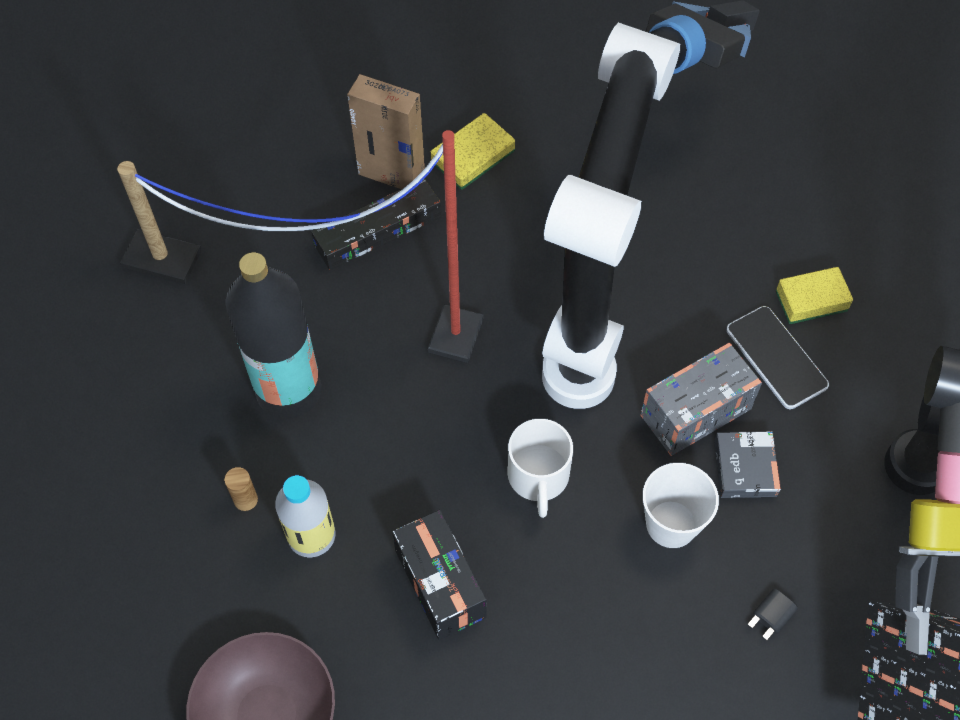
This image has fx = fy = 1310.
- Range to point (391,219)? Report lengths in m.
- 1.84 m.
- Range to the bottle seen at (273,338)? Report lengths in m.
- 1.55 m.
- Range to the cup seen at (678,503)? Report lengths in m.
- 1.67 m.
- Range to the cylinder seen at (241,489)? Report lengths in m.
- 1.61 m.
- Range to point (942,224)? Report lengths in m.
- 1.88 m.
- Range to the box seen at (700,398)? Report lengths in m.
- 1.66 m.
